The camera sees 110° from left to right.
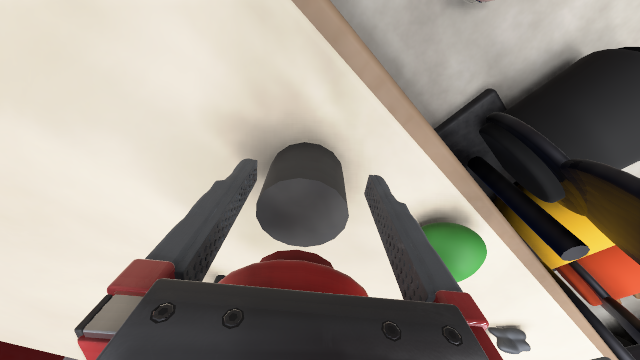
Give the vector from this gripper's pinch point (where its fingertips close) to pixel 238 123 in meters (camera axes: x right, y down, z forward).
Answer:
(-0.082, -0.058, 0.074)

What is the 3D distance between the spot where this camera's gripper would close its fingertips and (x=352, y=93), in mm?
106

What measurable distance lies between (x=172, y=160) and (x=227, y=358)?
0.918 feet

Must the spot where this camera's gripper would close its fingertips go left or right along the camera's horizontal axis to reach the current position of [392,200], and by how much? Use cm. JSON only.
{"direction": "right", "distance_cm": 4.8}

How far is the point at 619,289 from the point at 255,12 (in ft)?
7.169

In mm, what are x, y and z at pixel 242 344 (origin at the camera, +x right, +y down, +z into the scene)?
(-16, 34, 47)

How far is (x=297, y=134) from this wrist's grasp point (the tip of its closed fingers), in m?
0.095

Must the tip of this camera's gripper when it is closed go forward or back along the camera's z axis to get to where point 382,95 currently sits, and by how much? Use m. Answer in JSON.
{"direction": "forward", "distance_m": 0.058}

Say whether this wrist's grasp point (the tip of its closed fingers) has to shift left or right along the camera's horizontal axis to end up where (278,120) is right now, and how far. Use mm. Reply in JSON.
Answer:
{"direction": "left", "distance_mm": 39}

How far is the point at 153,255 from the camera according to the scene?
0.246ft

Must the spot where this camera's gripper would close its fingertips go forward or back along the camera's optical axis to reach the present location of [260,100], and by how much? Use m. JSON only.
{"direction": "forward", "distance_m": 0.060}

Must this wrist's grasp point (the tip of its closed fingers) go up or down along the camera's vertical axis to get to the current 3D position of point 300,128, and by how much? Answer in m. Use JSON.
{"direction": "up", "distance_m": 0.054}

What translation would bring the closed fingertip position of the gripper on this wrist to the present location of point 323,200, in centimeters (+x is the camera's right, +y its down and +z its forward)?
(0.9, 2.1, 3.9)

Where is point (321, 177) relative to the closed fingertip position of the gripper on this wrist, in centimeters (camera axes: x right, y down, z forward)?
(0.7, 0.0, 3.4)

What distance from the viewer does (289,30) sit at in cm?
19.4

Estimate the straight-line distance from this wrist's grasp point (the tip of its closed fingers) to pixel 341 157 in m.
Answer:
0.103

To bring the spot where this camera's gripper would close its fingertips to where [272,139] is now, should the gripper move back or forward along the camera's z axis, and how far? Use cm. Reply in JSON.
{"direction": "forward", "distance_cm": 8.4}

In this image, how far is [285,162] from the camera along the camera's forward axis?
22.3cm

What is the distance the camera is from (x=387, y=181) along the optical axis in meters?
0.282

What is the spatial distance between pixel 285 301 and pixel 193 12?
23.5 cm
